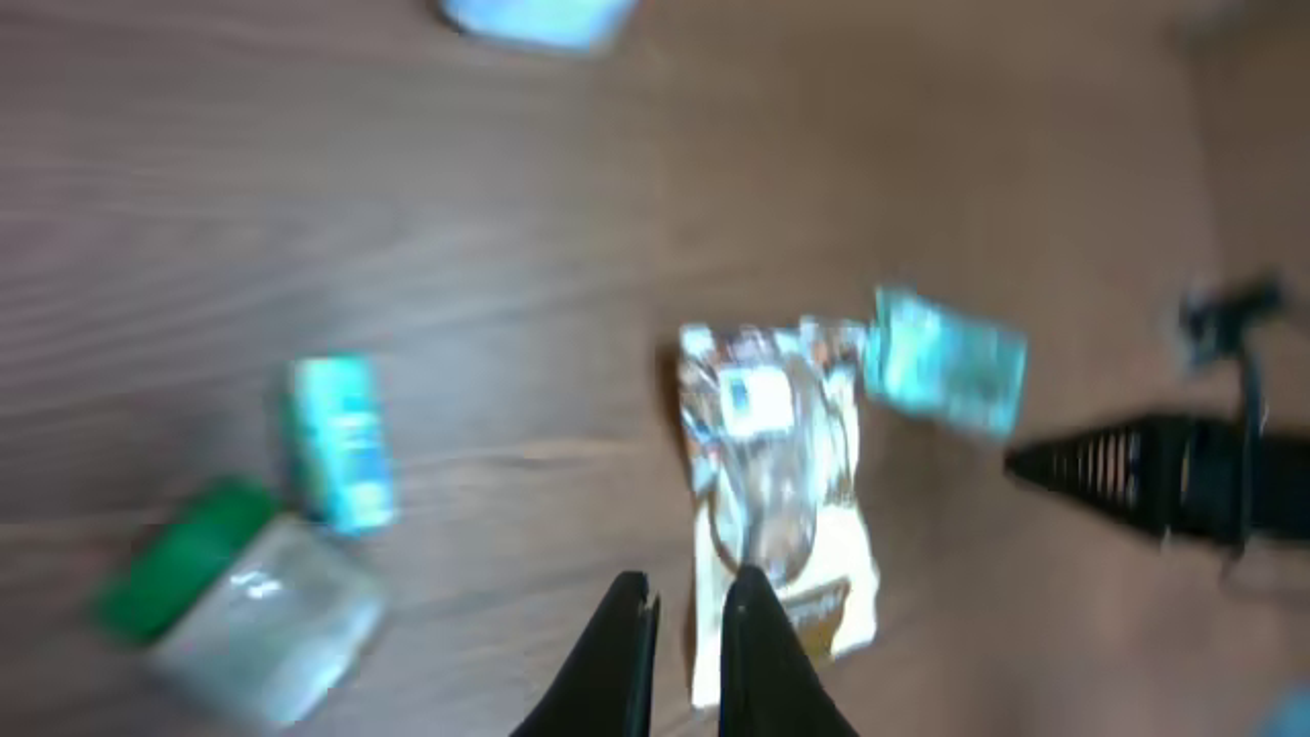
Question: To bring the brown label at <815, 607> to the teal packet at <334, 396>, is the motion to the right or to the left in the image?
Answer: left

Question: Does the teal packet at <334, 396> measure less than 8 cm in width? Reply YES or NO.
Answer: YES

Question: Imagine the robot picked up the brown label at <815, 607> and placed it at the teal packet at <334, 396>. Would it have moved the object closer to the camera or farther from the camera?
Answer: closer

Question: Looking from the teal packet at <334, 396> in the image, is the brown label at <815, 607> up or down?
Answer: down

